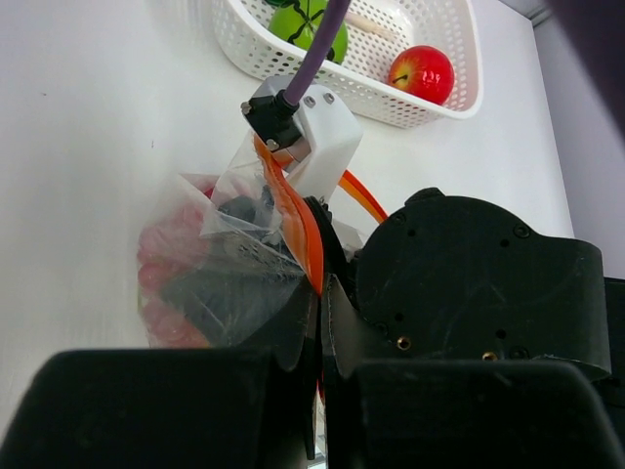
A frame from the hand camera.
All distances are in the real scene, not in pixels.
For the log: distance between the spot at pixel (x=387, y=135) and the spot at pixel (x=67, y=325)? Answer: 40.3 cm
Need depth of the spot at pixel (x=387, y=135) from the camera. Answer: 49.7 cm
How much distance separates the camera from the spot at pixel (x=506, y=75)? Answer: 70.1 cm
